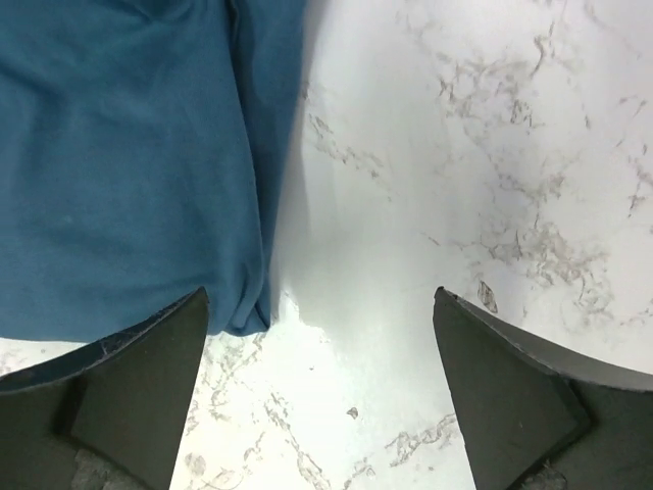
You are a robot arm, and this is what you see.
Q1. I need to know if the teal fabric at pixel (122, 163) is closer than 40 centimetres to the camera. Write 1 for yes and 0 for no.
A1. 1

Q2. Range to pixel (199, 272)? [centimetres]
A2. That's 18.4 centimetres.

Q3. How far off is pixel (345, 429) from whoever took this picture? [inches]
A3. It's roughly 7.4 inches from the lens.

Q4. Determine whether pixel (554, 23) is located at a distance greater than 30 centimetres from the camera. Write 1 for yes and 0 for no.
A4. 0

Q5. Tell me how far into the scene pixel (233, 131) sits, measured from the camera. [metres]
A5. Somewhere near 0.172 metres.

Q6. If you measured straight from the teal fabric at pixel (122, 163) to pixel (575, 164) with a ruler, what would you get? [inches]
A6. Roughly 7.5 inches.

